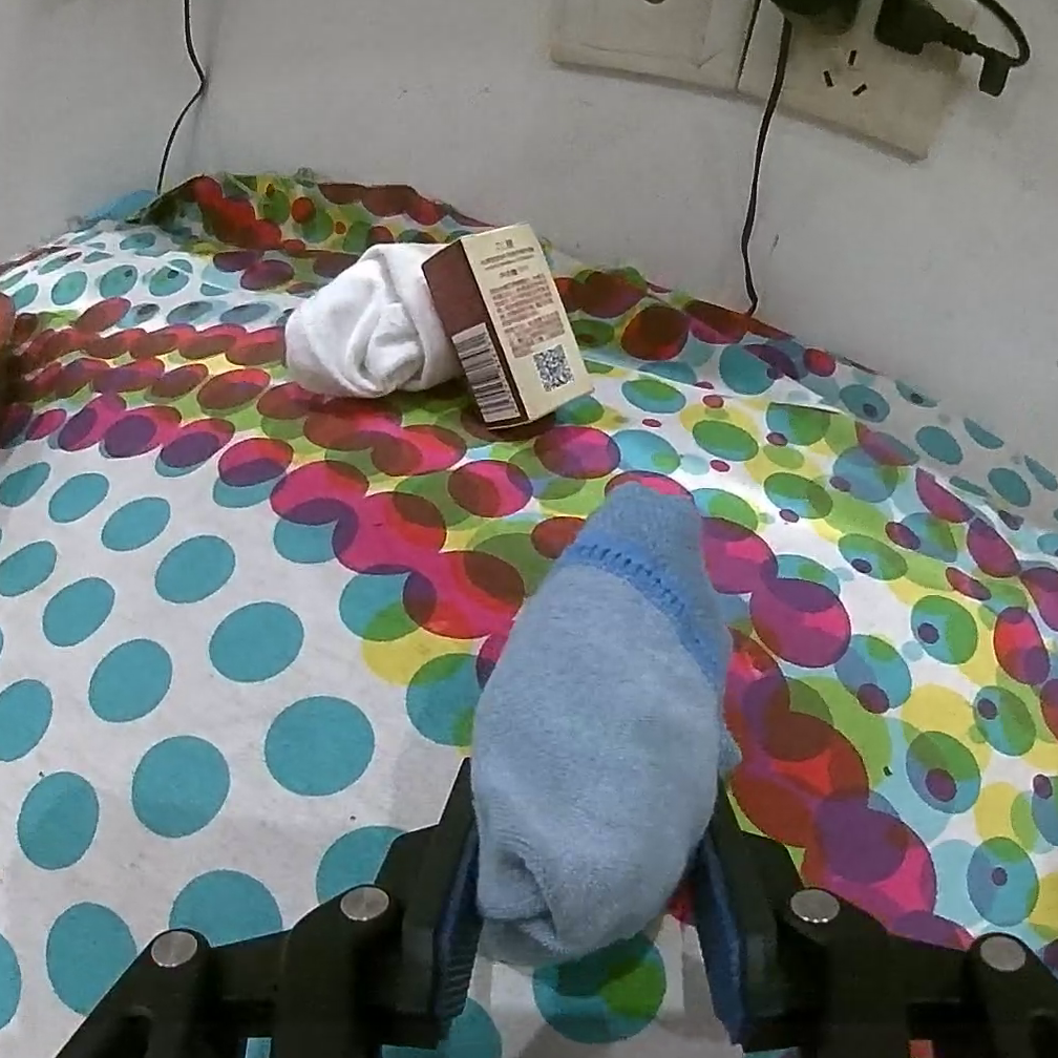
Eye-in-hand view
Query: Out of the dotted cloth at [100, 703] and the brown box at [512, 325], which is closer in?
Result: The dotted cloth
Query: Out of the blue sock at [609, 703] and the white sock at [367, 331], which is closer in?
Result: The blue sock
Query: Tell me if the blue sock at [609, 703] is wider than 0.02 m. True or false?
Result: True
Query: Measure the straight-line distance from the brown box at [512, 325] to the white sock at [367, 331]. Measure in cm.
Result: ~5.1 cm
